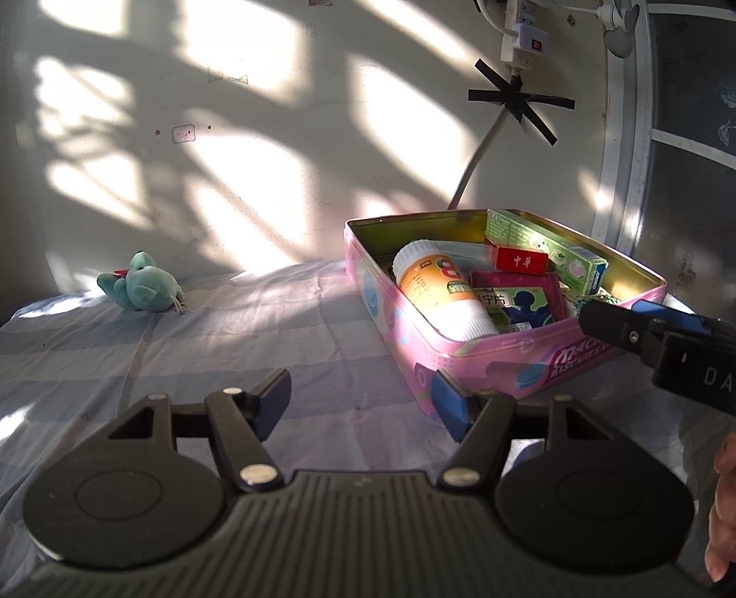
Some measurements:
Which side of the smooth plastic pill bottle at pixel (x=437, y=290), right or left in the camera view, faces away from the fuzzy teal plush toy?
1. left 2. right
2.
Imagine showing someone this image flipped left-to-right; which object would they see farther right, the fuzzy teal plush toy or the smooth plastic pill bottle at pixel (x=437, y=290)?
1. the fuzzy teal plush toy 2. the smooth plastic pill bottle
1.
